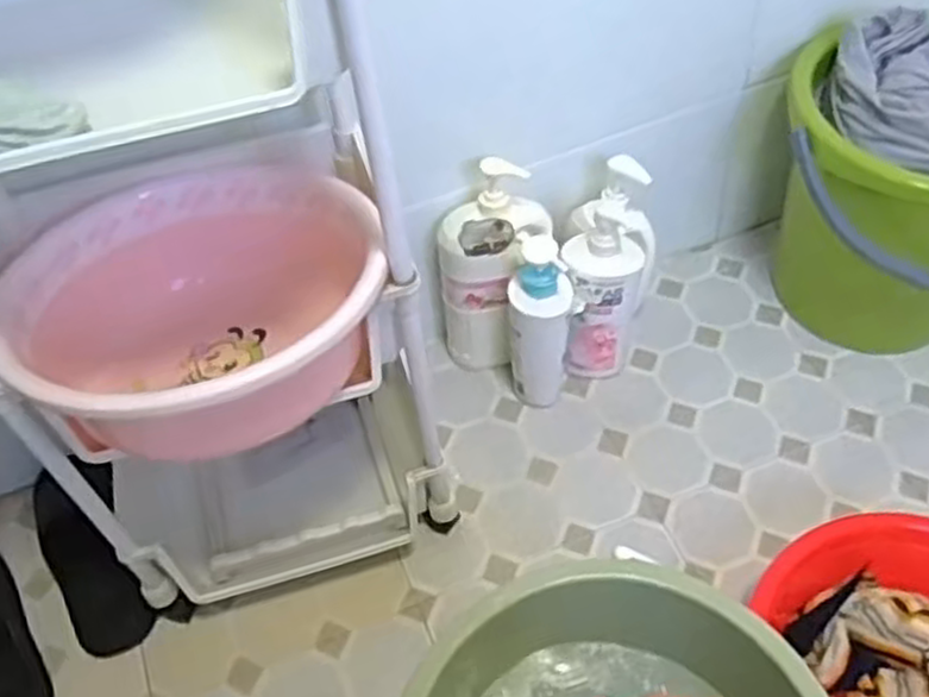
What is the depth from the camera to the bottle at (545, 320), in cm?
102.6
